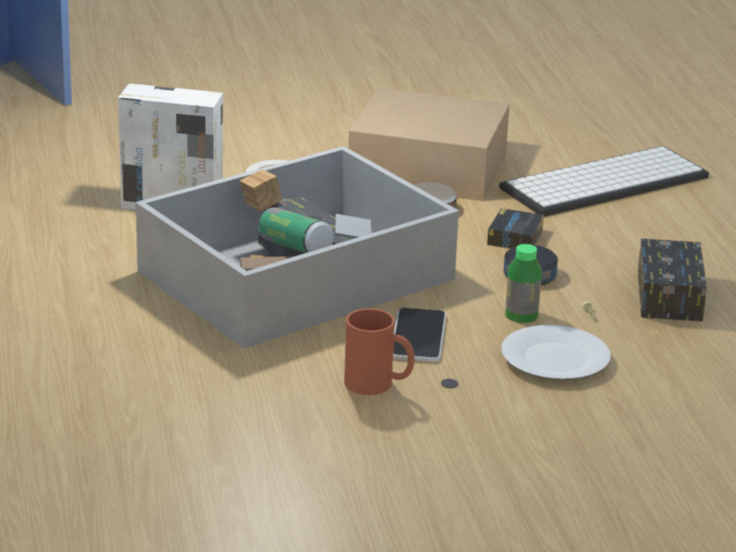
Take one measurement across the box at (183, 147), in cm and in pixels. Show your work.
Actual span ~ 16.9 cm
Opposite edges: (119, 147), (222, 147)
Span in pixels = 222 - 119 = 103 px
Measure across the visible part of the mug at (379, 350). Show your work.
Actual span ~ 11.8 cm
Opposite edges: (379, 310), (379, 393)
Span in pixels = 393 - 310 = 83 px
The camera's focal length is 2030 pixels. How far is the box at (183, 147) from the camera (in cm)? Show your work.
Distance from the camera = focal length * actual span / span in pixels = 2030 * 16.9 / 103 = 333.1 cm
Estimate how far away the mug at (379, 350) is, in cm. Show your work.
Distance from the camera = focal length * actual span / span in pixels = 2030 * 11.8 / 83 = 288.6 cm
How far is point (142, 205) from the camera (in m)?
3.12
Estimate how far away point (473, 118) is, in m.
3.53
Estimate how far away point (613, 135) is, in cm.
373.6
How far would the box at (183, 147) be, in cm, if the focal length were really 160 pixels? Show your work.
Distance from the camera = focal length * actual span / span in pixels = 160 * 16.9 / 103 = 26.3 cm
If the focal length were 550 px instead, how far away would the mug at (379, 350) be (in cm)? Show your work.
Distance from the camera = focal length * actual span / span in pixels = 550 * 11.8 / 83 = 78.2 cm
